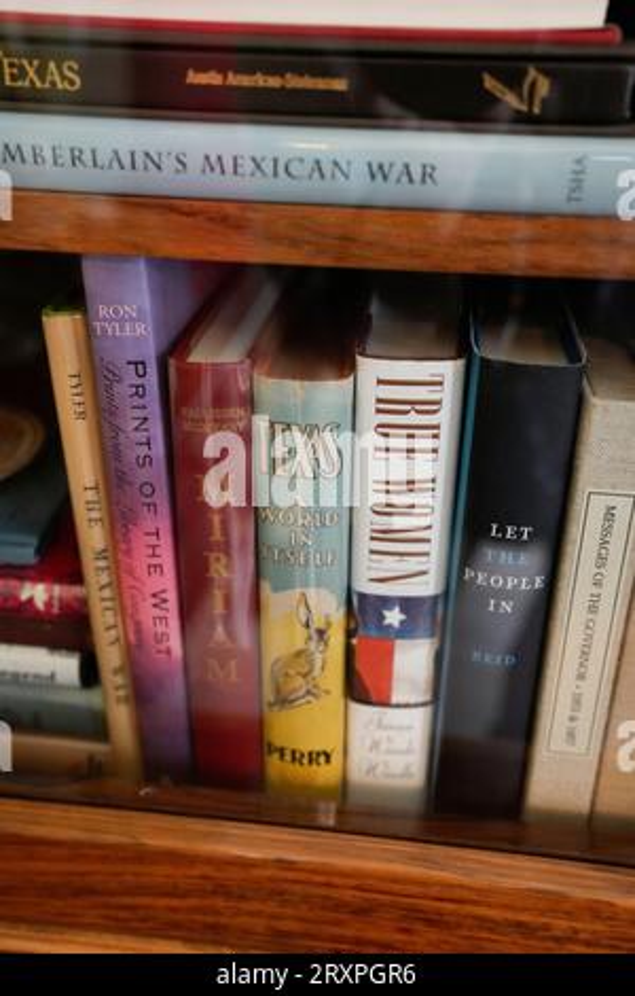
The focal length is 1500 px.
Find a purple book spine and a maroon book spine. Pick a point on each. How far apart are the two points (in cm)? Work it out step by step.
Purple book spine: pixel (147, 477), depth ~ 77.1 cm
Maroon book spine: pixel (216, 566), depth ~ 78.9 cm
Offset in the image plane ~ 5.8 cm
Depth offset = 78.9 - 77.1 = 1.8 cm
Total distance = sqrt(offset in the image plane**2 + depth offset**2) = sqrt(5.8**2 + 1.8**2) = 6.1 cm
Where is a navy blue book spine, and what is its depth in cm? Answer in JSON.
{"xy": [500, 575], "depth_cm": 76.7}
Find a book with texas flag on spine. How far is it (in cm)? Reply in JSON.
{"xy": [403, 528], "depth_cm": 76.7}
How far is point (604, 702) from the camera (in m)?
0.79
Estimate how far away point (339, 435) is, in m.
0.74
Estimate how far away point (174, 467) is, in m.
0.77
